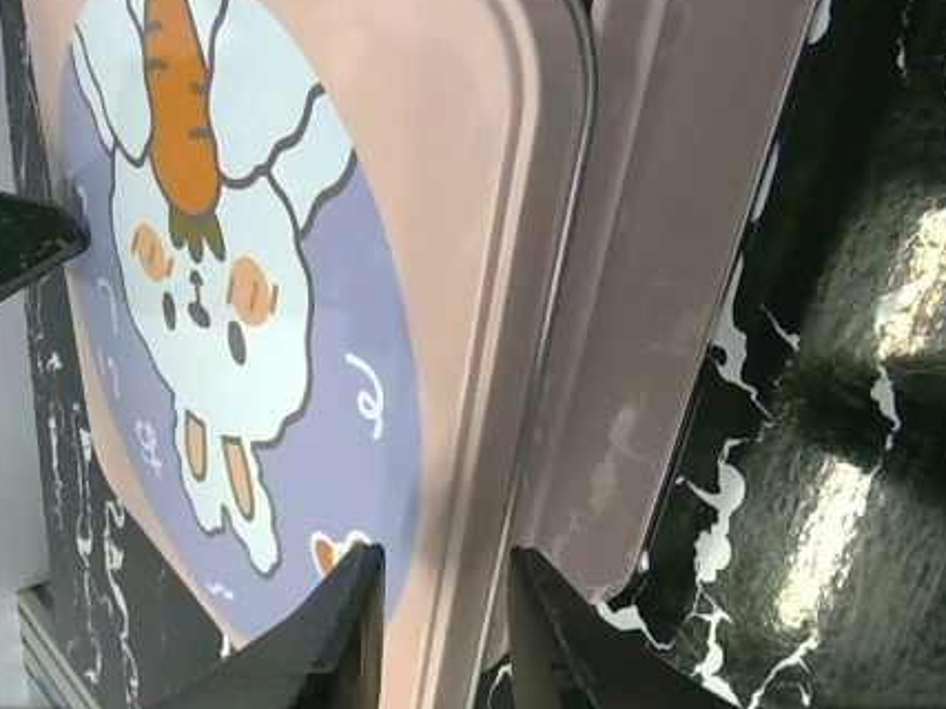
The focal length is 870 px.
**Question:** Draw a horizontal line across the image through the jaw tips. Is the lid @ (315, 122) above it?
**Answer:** yes

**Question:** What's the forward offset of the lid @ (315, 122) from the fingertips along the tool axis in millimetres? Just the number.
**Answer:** 54

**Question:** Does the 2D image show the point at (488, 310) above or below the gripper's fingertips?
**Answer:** above

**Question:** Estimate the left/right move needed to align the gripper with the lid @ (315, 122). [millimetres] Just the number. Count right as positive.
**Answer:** -21

